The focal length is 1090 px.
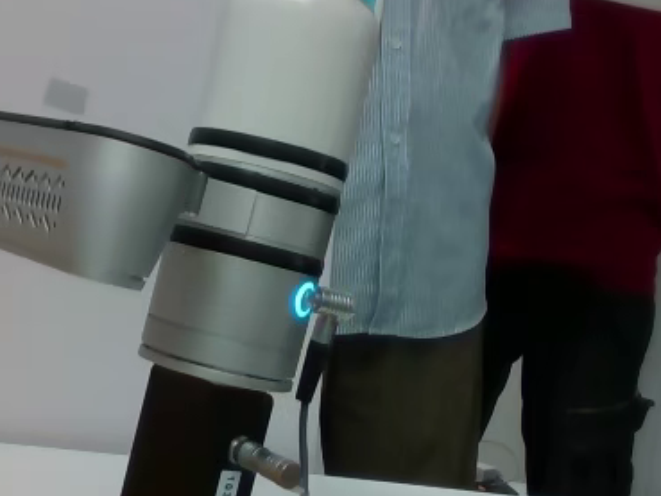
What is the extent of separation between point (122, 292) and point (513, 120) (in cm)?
85.9

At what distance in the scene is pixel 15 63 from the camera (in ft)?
2.57

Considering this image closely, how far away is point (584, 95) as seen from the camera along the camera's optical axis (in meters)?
1.52

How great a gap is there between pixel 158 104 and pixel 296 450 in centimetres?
28.3

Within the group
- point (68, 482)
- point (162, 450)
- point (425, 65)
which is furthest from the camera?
point (425, 65)

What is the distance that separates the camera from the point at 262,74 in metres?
0.37

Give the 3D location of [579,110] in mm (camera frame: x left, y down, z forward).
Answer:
(-331, -183, 1525)

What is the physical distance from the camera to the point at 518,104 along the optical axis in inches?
60.21

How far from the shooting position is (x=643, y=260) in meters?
1.60

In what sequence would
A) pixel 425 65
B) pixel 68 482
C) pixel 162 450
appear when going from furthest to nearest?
pixel 425 65, pixel 68 482, pixel 162 450

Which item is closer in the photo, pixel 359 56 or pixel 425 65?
pixel 359 56

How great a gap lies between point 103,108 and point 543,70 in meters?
0.86

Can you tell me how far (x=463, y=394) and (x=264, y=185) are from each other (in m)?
0.81

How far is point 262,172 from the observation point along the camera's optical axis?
0.36 meters

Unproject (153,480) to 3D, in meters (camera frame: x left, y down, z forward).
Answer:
(0.060, 0.079, 0.362)

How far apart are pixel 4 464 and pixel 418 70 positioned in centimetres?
52.1

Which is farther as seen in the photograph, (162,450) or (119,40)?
(119,40)

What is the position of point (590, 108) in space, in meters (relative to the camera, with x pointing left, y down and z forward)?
(-0.345, -0.185, 1.524)

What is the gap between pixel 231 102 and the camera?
1.210 feet

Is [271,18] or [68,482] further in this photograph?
[68,482]

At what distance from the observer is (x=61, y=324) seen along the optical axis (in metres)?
0.81

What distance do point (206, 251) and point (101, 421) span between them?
1.629ft

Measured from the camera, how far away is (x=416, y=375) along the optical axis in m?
1.12
